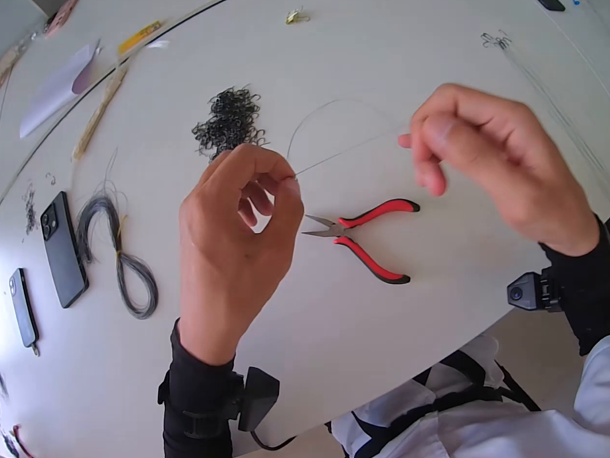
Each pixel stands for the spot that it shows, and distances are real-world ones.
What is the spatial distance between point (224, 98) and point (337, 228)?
8.35 inches

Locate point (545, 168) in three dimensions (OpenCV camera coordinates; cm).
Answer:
(12.0, -3.3, 11.2)

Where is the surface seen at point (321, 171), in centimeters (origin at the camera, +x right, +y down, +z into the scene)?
(1.6, -6.0, 30.9)

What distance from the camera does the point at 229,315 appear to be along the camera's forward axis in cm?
17.1

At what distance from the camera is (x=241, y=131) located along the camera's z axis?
32.6 centimetres

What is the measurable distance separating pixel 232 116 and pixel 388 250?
233 mm

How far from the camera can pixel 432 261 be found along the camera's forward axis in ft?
0.942

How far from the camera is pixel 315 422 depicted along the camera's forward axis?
28.8cm

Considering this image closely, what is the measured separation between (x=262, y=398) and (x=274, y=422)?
0.352 feet

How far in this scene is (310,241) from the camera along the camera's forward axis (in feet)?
0.999

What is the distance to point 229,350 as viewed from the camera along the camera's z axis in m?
0.179

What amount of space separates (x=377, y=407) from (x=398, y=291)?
9.83 inches

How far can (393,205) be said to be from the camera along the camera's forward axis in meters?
0.293

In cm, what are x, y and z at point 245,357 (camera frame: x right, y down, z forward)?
(-7.0, 14.1, 30.7)

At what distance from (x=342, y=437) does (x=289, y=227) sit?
42.8 centimetres

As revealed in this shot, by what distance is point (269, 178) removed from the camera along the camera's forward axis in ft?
0.696

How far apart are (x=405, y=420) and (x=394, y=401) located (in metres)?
0.049

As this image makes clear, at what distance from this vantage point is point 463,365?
39.6cm
